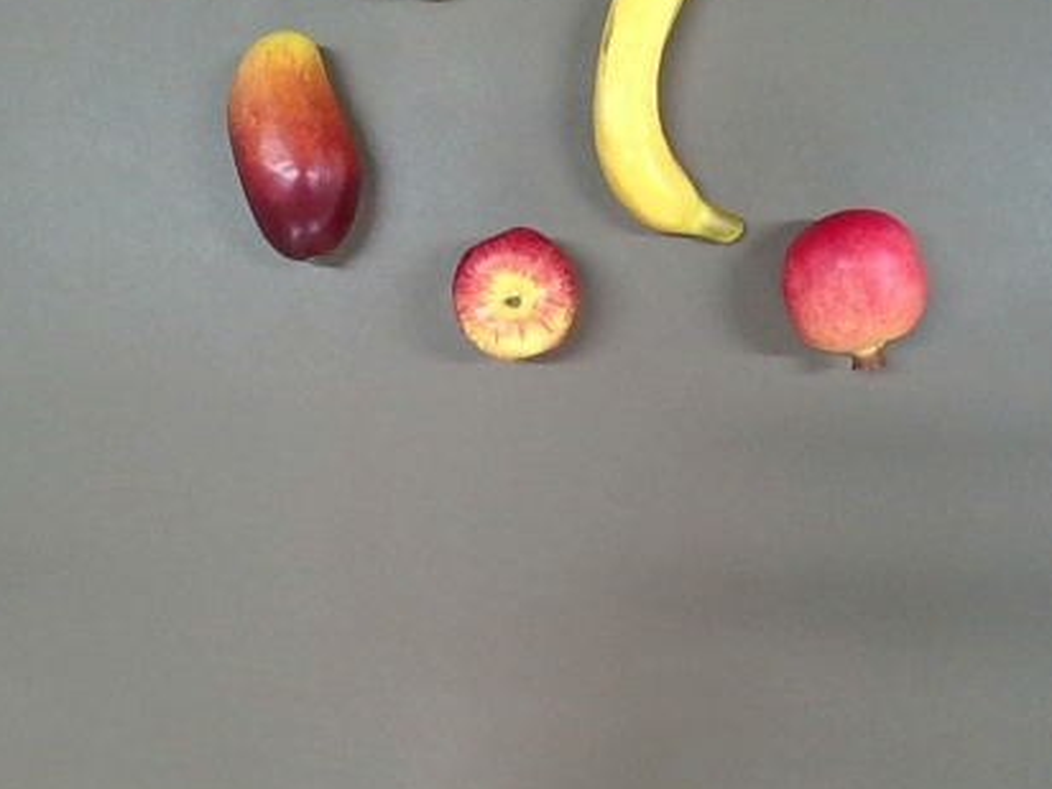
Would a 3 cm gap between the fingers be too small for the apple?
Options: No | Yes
Yes

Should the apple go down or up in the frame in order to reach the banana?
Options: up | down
up

